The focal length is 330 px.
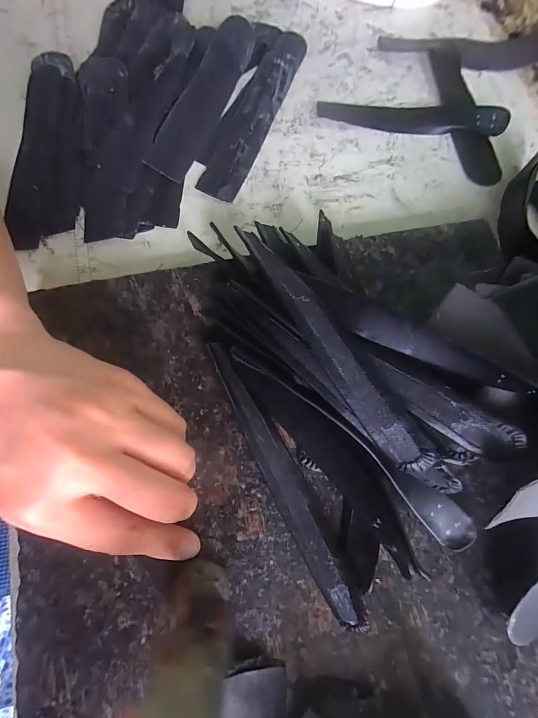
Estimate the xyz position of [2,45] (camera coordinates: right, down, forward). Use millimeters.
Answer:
(-266, -313, 340)

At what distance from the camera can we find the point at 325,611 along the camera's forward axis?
0.605 feet

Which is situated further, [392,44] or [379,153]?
[392,44]

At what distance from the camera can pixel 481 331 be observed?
0.188 meters

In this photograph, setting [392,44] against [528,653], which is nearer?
[528,653]

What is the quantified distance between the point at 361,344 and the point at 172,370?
123mm

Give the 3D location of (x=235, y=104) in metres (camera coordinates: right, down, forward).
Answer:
(-0.031, -0.240, 0.317)

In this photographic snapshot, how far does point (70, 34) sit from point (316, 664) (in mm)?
583

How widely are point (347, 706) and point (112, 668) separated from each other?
0.124 meters

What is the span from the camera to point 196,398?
8.57 inches

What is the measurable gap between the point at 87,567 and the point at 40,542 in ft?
0.103

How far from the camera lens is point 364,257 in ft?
0.816

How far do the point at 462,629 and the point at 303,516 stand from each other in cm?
10.7

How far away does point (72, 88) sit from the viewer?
1.051 ft

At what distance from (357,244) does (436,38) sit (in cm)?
28.1

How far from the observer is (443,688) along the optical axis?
0.173m

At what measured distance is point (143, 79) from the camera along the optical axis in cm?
32.0

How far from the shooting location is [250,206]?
292 millimetres

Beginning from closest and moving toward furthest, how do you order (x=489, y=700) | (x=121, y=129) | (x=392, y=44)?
(x=489, y=700) < (x=121, y=129) < (x=392, y=44)

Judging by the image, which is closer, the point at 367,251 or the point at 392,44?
the point at 367,251

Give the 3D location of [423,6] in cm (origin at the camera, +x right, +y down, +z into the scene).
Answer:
(16.9, -38.3, 36.4)

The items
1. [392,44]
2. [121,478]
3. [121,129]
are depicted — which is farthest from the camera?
[392,44]

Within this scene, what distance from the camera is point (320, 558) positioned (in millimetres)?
186
